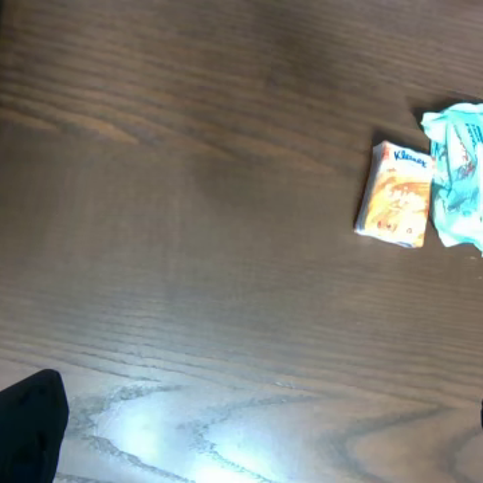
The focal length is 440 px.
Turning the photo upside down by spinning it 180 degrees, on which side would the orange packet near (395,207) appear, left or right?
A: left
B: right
A: left
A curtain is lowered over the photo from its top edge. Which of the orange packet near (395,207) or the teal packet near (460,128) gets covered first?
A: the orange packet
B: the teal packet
B: the teal packet
